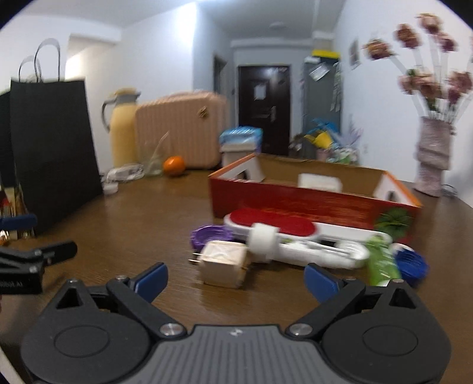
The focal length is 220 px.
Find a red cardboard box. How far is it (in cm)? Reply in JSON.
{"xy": [313, 204], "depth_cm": 29.2}
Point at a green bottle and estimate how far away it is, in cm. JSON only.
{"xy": [381, 263], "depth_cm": 19.6}
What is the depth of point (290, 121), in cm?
425.0
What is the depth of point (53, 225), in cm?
33.8
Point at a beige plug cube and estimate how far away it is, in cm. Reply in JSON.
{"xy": [223, 263], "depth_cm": 20.3}
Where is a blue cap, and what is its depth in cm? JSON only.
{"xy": [412, 266], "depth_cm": 19.4}
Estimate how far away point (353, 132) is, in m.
2.030
